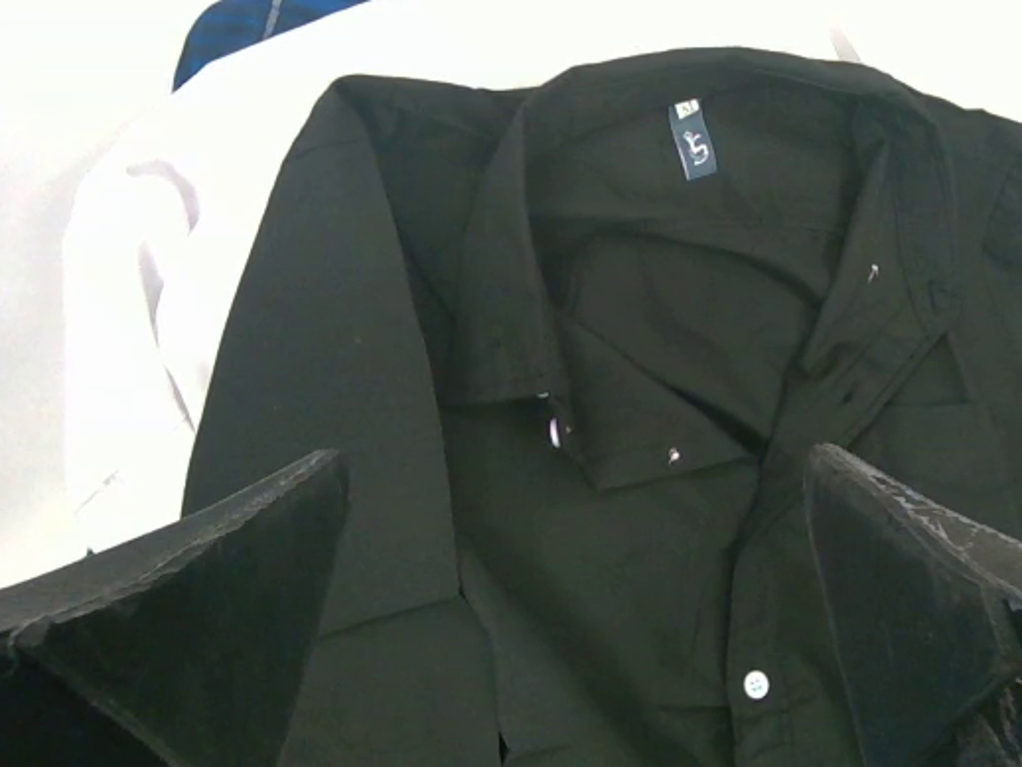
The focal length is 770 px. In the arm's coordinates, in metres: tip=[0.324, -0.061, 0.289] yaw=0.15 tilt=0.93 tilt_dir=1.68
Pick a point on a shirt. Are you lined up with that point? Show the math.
Shirt: pixel (575, 348)
Where the gripper would land, going straight down: (570, 435)
Gap right in the image: about 0.002 m
Gap up in the image: about 0.035 m
Image right, in the arm's axes = (cos(yaw), sin(yaw)) = (cos(0.15), sin(0.15)) = (0.989, 0.149)
Image up, in the arm's axes = (-sin(yaw), cos(yaw)) = (-0.149, 0.989)
Move = gap right * image right + gap up * image up = 0.002 * (0.989, 0.149) + 0.035 * (-0.149, 0.989) = (-0.003, 0.035) m
New position = tip + move = (0.324, -0.061) + (-0.003, 0.035) = (0.321, -0.026) m
Distance to move = sqrt((-0.003)^2 + 0.035^2) = 0.035 m
Lined up (within 0.02 m)? 0.035 >= 0.02, so no
